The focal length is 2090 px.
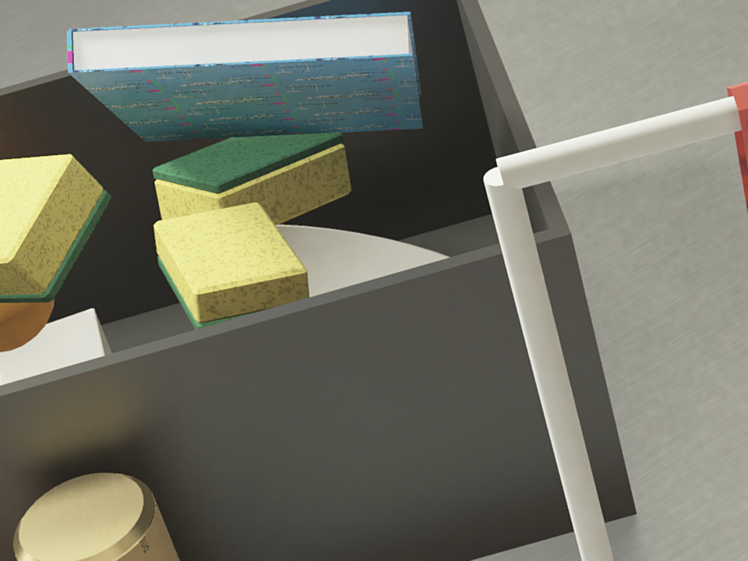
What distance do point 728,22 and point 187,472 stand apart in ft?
1.918

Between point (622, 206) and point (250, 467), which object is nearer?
point (250, 467)

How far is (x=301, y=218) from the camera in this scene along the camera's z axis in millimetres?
1247

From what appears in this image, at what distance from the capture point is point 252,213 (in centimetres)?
106.5

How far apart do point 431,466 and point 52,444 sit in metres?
0.178

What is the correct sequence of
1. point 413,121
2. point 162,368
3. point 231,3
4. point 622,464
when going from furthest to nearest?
point 231,3
point 413,121
point 622,464
point 162,368

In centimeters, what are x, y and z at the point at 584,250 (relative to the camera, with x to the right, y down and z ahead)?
(12.3, -1.7, 121.3)

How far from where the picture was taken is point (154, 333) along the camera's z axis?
4.093 ft

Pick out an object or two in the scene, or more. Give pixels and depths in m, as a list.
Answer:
- sponge (256,176): 1.114 m

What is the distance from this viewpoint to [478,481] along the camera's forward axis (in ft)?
3.271

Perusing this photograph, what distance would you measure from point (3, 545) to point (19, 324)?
0.182 metres

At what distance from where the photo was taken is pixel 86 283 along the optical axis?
125.2 centimetres

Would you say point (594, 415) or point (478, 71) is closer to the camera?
point (594, 415)

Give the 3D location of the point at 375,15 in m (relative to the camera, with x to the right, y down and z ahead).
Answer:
(0.001, -0.118, 0.929)

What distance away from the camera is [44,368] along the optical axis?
1139 millimetres

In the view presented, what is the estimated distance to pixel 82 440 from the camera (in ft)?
3.128

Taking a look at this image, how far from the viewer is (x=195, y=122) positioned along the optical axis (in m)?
1.096

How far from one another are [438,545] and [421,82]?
310 mm
